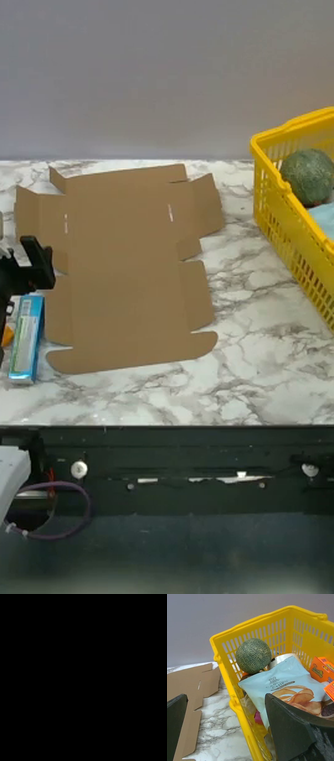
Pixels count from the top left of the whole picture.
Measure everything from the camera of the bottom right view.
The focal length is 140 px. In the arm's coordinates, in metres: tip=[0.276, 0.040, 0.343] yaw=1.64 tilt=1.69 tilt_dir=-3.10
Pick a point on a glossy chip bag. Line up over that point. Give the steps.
Glossy chip bag: at (282, 686)
Spot straight below the gripper: (243, 732)
Error right in the picture ≈ 0.094 m
Error up in the picture ≈ 0.135 m
Picture right, in the arm's axes = (cos(yaw), sin(yaw)) = (cos(1.64), sin(1.64)) = (-0.069, 0.998)
Picture up, in the arm's axes = (-sin(yaw), cos(yaw)) = (-0.998, -0.069)
Move = error right × picture right + error up × picture up = 0.094 × (-0.069, 0.998) + 0.135 × (-0.998, -0.069) = (-0.141, 0.084) m
Target = tip + move = (0.276, 0.040) + (-0.141, 0.084) = (0.135, 0.124) m
Distance to move = √((-0.141)² + 0.084²) = 0.164 m
Lined up before the move (within 0.02 m)? 0.164 ≥ 0.02, so no
